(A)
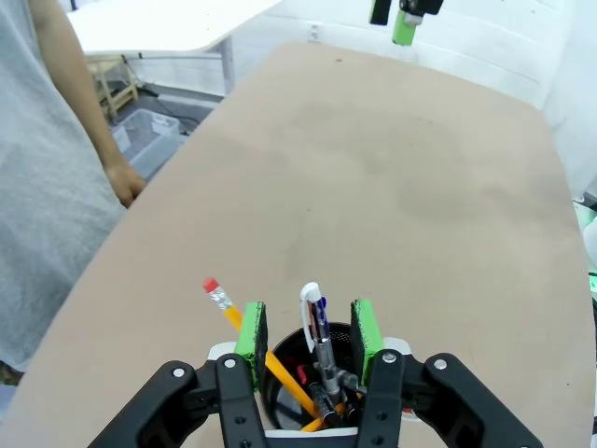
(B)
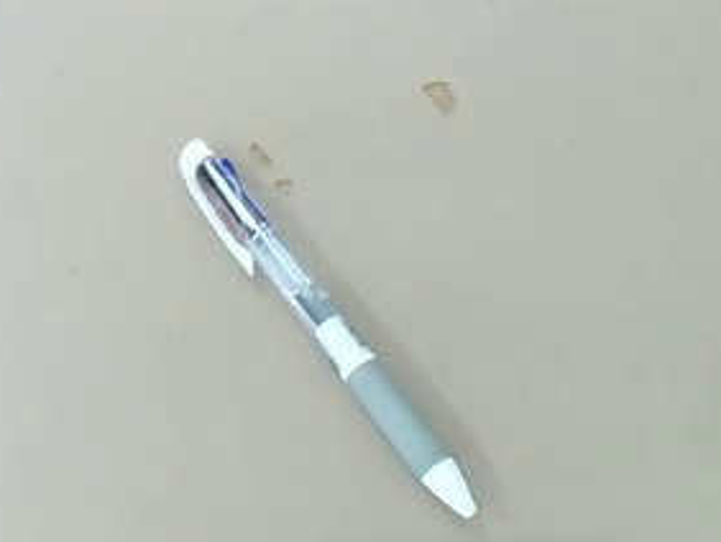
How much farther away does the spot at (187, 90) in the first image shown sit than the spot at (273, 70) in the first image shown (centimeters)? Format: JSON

{"value_cm": 139.8}

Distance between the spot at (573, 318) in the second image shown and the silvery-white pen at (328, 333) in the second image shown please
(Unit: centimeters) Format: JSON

{"value_cm": 6.7}

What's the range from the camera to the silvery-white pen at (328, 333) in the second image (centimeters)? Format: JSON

{"value_cm": 25.5}

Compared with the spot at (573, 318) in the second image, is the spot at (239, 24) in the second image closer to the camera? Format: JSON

{"value": false}

